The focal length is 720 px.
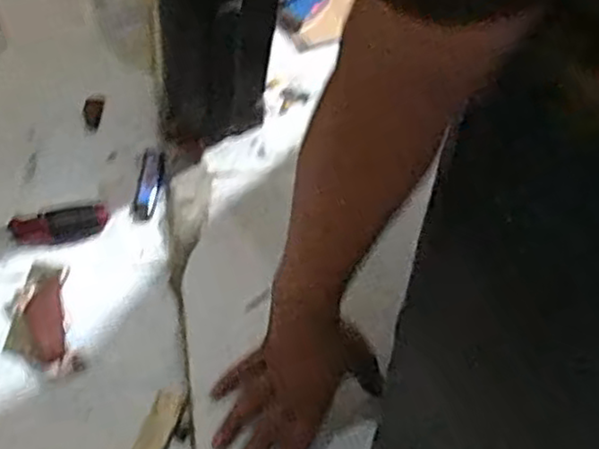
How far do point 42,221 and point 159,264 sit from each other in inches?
5.21

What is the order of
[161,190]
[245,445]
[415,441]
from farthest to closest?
[161,190] > [245,445] > [415,441]

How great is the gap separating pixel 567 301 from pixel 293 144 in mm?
352

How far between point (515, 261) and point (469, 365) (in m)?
0.079

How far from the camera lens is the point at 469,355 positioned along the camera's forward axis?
550 mm

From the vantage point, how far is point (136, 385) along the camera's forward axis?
2.314 feet

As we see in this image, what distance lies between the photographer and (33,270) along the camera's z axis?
726 millimetres

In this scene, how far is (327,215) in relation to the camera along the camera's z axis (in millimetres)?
550

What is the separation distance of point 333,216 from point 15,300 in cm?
36.3

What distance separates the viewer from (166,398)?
70.2cm

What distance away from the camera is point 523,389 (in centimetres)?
54.0

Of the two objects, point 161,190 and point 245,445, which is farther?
point 161,190

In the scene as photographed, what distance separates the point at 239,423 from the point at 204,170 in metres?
0.267

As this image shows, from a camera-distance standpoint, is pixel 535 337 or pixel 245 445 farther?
pixel 245 445

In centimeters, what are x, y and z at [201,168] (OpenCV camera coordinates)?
(-10.9, -6.2, 78.4)

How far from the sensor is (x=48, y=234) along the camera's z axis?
732mm

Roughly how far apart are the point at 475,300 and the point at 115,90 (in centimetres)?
47.7

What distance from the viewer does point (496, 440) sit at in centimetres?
53.2

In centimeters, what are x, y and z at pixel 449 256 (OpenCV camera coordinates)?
(10.3, 2.0, 55.1)

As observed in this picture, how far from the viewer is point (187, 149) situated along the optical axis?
2.585ft

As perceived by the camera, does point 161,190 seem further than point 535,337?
Yes

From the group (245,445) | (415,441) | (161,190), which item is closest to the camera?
(415,441)

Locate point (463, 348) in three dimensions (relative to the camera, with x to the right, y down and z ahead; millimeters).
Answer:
(110, 84, 551)
